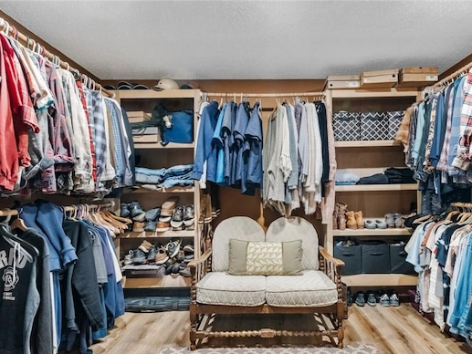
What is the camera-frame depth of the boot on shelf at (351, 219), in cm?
322.5
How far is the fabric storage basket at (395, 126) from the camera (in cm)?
319.5
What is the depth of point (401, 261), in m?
3.145
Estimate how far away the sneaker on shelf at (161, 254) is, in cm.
319.1
